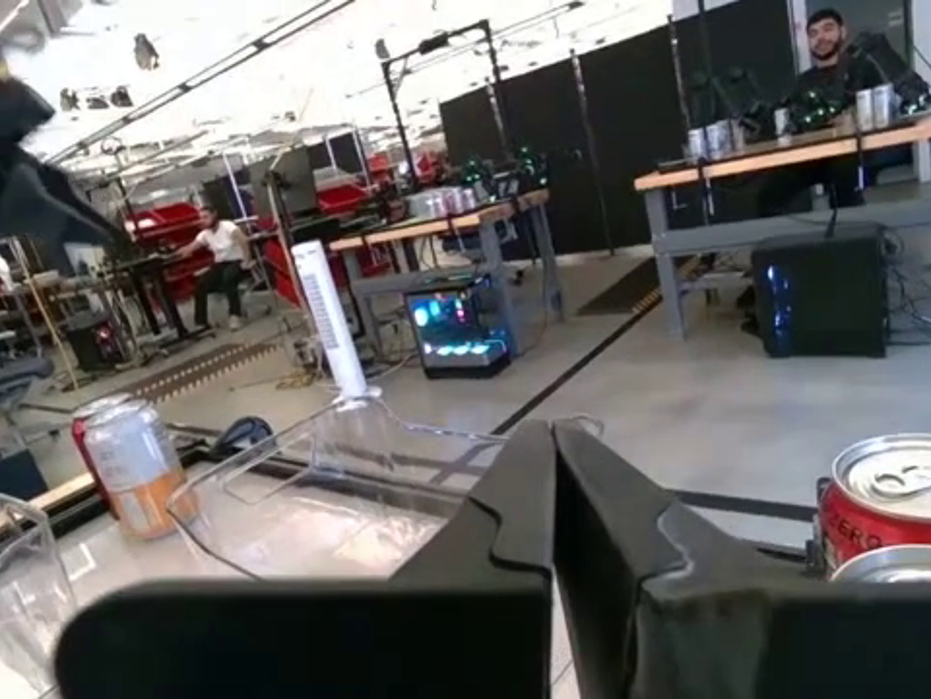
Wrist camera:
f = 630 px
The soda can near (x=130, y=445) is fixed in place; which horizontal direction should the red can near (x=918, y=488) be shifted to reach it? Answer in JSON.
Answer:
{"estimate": "left"}
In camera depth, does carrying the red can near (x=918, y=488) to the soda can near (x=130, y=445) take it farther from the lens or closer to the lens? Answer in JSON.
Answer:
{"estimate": "farther"}
